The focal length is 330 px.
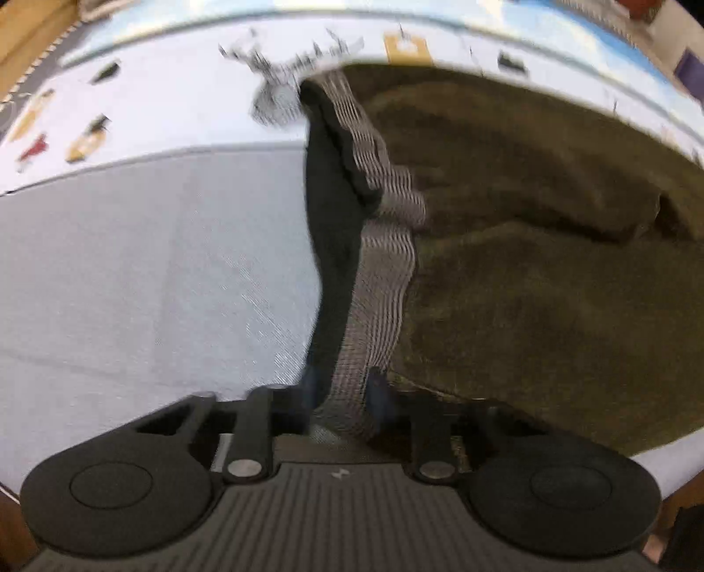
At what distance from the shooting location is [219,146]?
0.24 meters

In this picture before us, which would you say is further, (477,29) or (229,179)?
(477,29)

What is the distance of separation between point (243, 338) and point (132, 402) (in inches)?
3.39

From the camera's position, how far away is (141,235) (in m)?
0.21

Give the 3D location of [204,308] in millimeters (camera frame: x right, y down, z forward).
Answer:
(-86, 9, 191)

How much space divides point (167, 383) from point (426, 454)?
16.6cm

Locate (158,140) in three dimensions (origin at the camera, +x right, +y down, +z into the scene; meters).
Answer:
(-0.170, -0.142, 0.245)

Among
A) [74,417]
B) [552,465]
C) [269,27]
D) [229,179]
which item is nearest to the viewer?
[552,465]

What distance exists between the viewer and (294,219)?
0.22 m

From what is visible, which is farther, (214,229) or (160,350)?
(214,229)

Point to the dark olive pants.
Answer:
(549, 246)

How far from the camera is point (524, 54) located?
0.36 meters

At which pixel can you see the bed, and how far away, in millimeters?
[145, 281], 196 millimeters

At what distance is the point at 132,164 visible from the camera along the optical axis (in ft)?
0.77

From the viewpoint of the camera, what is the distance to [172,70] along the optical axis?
0.29 meters

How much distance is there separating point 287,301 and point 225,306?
0.04 m

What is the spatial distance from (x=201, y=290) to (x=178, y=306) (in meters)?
0.02

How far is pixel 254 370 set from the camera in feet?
0.59

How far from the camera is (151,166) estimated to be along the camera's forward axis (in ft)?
0.76

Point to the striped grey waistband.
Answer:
[378,281]
